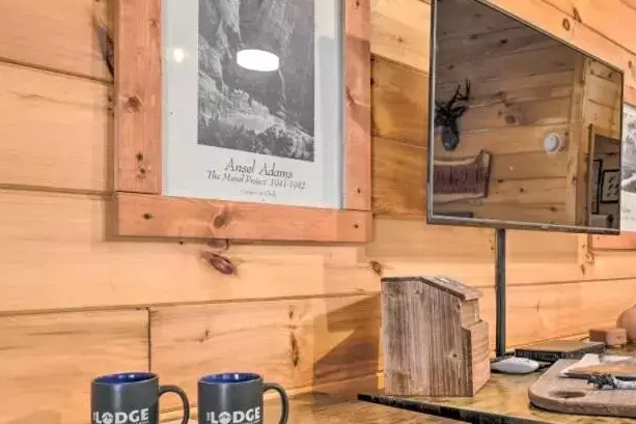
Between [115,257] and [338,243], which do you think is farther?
[338,243]

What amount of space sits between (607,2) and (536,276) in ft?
3.51

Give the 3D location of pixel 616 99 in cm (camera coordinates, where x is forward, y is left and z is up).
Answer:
(179, -81, 31)

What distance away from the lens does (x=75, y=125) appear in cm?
107

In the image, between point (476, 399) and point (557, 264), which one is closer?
point (476, 399)

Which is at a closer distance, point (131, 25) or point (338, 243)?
point (131, 25)

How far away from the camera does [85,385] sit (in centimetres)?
104

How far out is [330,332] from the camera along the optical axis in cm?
135

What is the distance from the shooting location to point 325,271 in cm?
135

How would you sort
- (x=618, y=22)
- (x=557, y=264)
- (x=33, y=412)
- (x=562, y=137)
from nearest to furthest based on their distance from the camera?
1. (x=33, y=412)
2. (x=562, y=137)
3. (x=557, y=264)
4. (x=618, y=22)

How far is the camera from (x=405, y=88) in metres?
1.54

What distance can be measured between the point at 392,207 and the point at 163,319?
575mm

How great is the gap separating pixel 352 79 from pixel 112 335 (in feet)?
2.19

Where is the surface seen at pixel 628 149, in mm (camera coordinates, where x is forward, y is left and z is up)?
(2326, -1109, 227)

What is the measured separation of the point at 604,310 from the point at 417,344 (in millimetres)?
1265

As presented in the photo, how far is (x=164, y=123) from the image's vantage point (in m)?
1.14

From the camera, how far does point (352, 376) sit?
1379mm

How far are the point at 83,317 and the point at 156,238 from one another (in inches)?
6.3

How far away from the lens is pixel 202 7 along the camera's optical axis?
1.19 m

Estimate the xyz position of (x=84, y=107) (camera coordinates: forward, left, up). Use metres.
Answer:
(1.08, 0.33, 0.15)

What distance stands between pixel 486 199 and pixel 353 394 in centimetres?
48

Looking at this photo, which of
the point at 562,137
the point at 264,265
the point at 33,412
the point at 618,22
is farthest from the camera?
the point at 618,22

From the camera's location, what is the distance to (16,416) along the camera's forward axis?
978 mm
